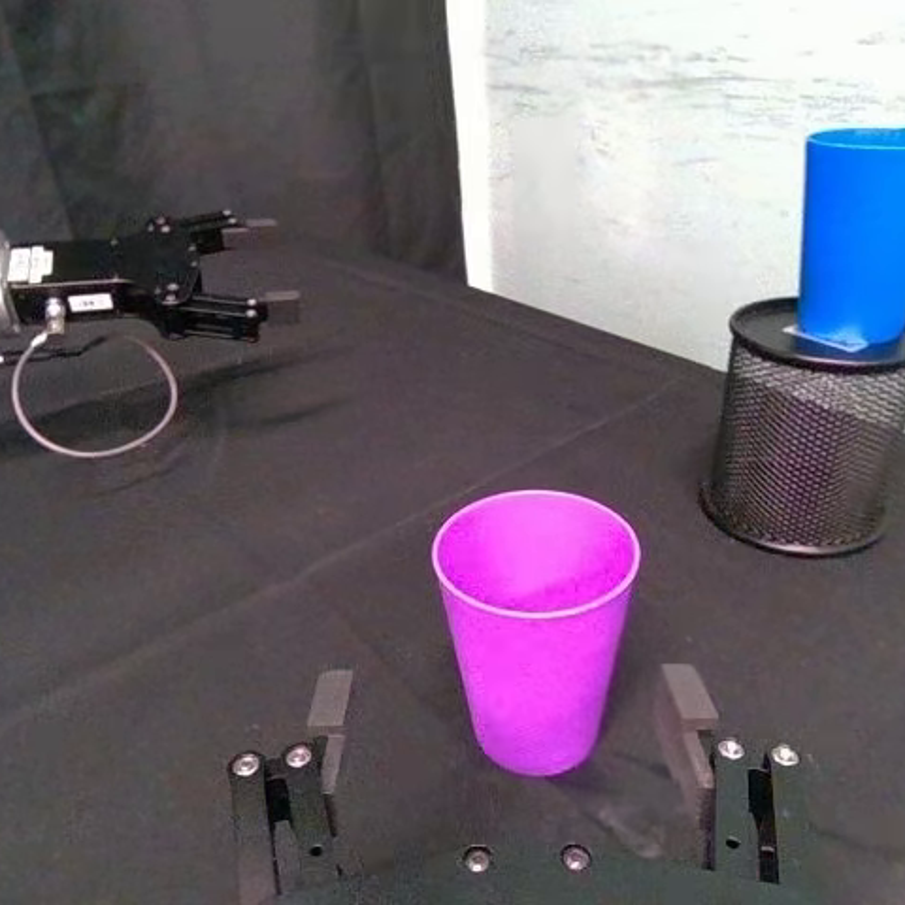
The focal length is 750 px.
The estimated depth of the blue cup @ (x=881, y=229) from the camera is 29.4 cm.
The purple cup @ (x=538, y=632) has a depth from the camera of 20.5 cm.
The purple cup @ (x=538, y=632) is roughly 5.5 cm across.
